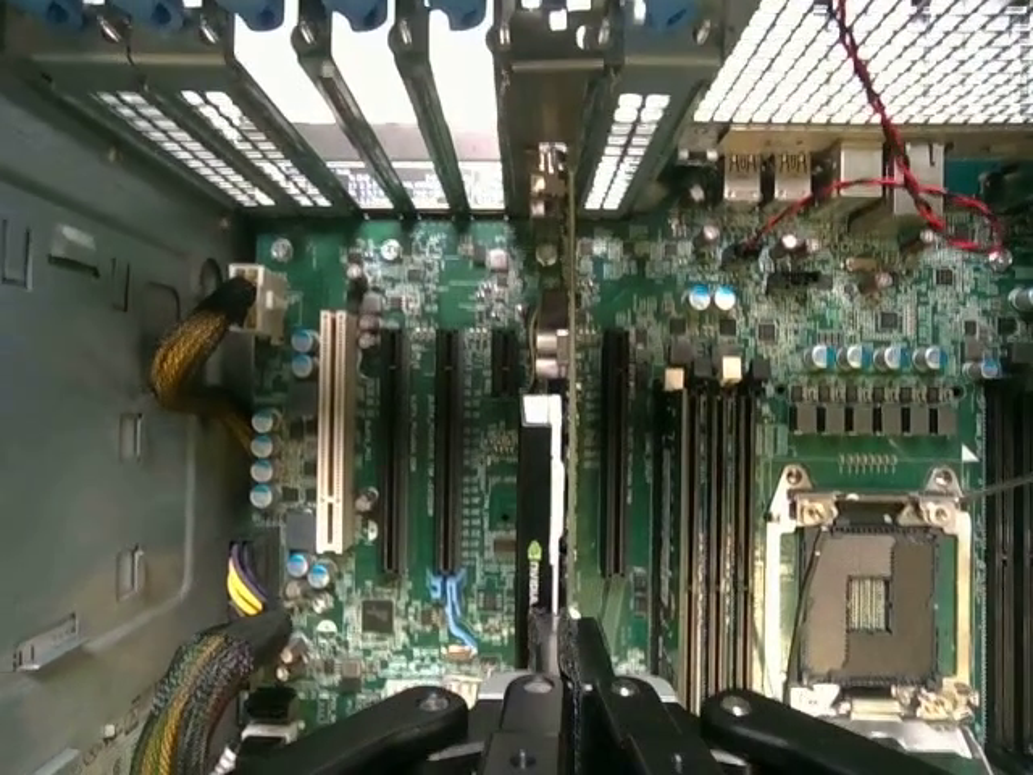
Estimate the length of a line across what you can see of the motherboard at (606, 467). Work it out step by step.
True span ≈ 27.0 cm
Endpoints: (254, 464), (985, 471)
Span in the image = √((985 − 254)² + (471 − 464)²) = 731 px
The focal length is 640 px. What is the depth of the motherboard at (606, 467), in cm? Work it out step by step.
Distance = focal length × true span ÷ span in the image = 640 × 27.0 ÷ 731 = 23.6 cm
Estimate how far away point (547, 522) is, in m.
0.17
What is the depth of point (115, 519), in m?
0.17
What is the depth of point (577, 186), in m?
0.20
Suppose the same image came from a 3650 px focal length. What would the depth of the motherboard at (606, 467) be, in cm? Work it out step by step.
Distance = focal length × true span ÷ span in the image = 3650 × 27.0 ÷ 731 = 134.8 cm
